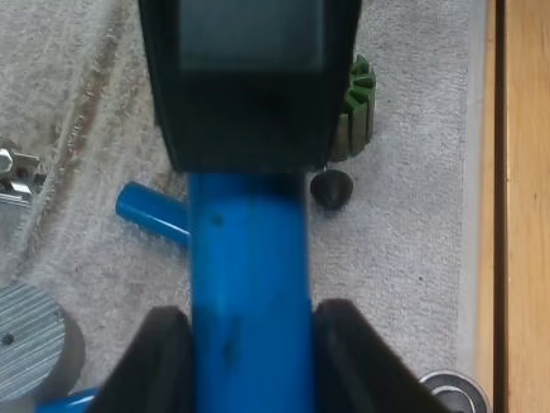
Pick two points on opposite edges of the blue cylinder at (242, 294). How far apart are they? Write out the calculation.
Real size: about 1.4 cm
Opposite edges: (192, 296), (308, 293)
Size in the image = sqrt((308 - 192)^2 + (296 - 293)^2) = 116 px
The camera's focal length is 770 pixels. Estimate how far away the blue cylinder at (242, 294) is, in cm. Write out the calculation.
Depth = focal length * real size / size in the image = 770 * 1.4 / 116 = 9.3 cm
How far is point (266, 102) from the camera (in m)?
0.09
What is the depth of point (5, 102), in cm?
42.1
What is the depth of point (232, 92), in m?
0.09
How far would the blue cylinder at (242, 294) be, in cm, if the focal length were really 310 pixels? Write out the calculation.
Depth = focal length * real size / size in the image = 310 * 1.4 / 116 = 3.7 cm
